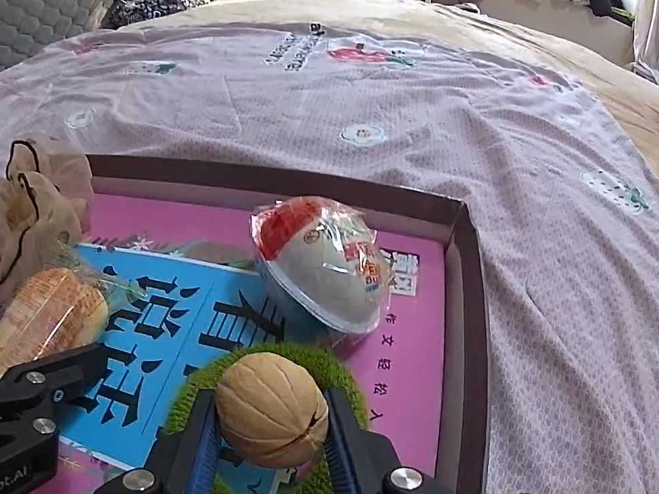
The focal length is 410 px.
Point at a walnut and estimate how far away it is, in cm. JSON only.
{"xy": [272, 410], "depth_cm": 10.5}
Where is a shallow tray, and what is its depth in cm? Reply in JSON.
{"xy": [470, 356], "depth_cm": 15.7}
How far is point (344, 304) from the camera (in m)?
0.160
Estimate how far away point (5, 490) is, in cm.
8.5
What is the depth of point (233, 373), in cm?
11.3
